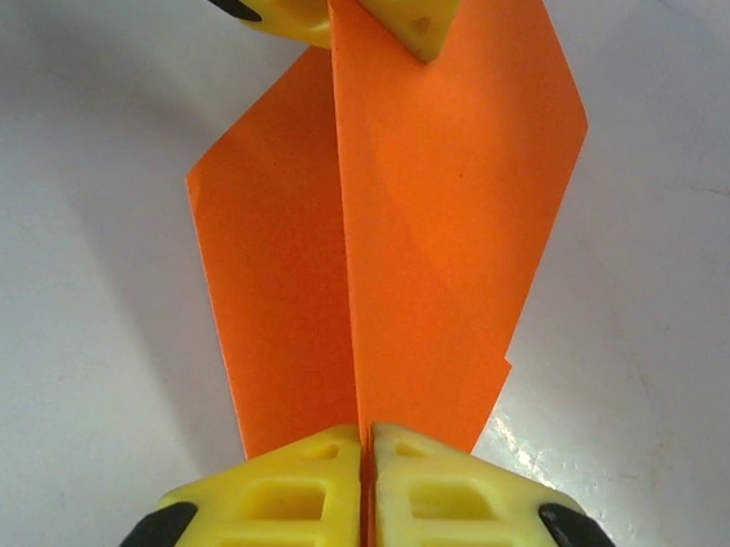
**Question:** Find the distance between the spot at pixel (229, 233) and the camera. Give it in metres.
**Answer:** around 0.132 m

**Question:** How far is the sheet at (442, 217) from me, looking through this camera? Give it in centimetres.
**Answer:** around 13.0 cm

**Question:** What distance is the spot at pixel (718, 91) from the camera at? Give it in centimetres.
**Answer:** around 22.3 cm

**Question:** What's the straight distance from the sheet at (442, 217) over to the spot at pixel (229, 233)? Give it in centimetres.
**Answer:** around 5.5 cm

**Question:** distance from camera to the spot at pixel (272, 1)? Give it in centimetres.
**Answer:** around 9.1 cm

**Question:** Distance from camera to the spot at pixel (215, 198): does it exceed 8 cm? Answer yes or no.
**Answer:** yes

